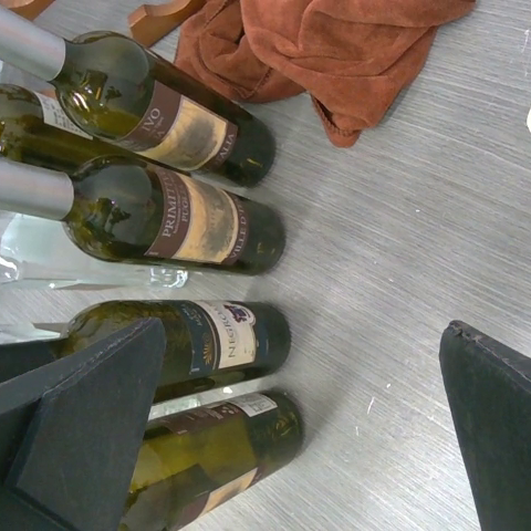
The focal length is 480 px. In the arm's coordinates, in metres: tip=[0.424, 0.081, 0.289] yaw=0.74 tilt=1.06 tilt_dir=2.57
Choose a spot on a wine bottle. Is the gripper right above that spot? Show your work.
Wine bottle: at (217, 447)
Where the gripper would land: (440, 331)
Offset right in the picture ≈ -0.140 m
Offset up in the picture ≈ -0.084 m
Picture right, in the arm's axes = (cos(yaw), sin(yaw)) = (cos(0.74), sin(0.74)) = (0.738, 0.674)
Picture up, in the arm's axes = (-sin(yaw), cos(yaw)) = (-0.674, 0.738)
Move = offset right × picture right + offset up × picture up = -0.140 × (0.738, 0.674) + (-0.084) × (-0.674, 0.738) = (-0.047, -0.156) m
Target = tip + move = (0.424, 0.081) + (-0.047, -0.156) = (0.377, -0.075) m
Length of the move = √((-0.047)² + (-0.156)²) = 0.163 m
Lined up (within 0.02 m)? 0.163 ≥ 0.02, so no
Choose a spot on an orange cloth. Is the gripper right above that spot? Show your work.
Orange cloth: at (337, 49)
Where the gripper would land: (440, 331)
Offset right in the picture ≈ -0.074 m
Offset up in the picture ≈ 0.247 m
Picture right, in the arm's axes = (cos(yaw), sin(yaw)) = (cos(0.74), sin(0.74)) = (0.738, 0.674)
Picture up, in the arm's axes = (-sin(yaw), cos(yaw)) = (-0.674, 0.738)
Move = offset right × picture right + offset up × picture up = -0.074 × (0.738, 0.674) + 0.247 × (-0.674, 0.738) = (-0.221, 0.132) m
Target = tip + move = (0.424, 0.081) + (-0.221, 0.132) = (0.203, 0.213) m
Length of the move = √((-0.221)² + 0.132²) = 0.257 m
Lined up (within 0.02 m)? 0.257 ≥ 0.02, so no
